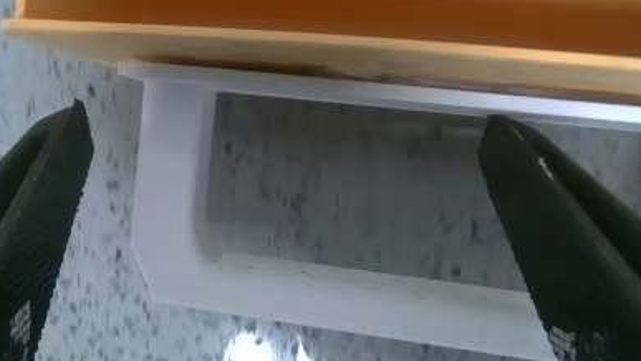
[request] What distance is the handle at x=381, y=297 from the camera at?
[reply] About 133 millimeters from the camera.
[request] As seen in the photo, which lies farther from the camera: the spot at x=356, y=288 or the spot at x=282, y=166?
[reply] the spot at x=282, y=166
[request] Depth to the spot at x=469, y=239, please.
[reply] That's 166 millimeters.
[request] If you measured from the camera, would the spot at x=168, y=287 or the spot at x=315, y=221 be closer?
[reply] The spot at x=168, y=287 is closer.
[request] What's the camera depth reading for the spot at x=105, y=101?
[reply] 164 millimeters.
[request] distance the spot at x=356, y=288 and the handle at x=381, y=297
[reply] Just about 6 millimeters.
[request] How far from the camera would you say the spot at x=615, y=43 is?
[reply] 144 millimeters from the camera.
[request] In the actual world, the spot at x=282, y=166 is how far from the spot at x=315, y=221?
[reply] I get 19 millimeters.
